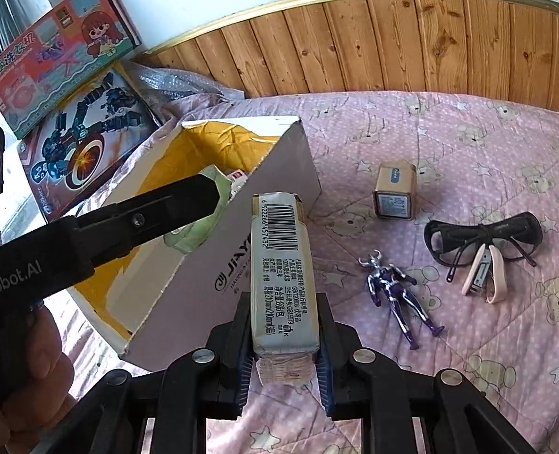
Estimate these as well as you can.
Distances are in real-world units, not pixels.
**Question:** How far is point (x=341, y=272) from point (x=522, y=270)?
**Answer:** 210 millimeters.

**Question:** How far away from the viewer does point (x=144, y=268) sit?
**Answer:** 416 millimeters.

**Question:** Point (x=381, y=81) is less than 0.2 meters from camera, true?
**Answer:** No.

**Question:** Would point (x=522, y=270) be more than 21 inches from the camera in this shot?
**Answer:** No.

